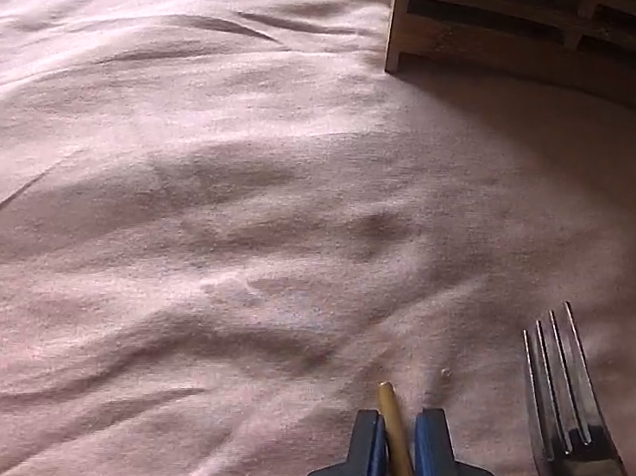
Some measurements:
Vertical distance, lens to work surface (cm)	12.3
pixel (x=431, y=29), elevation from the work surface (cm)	1.8
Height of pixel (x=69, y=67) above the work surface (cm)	0.0
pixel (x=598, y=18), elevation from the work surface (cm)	4.0
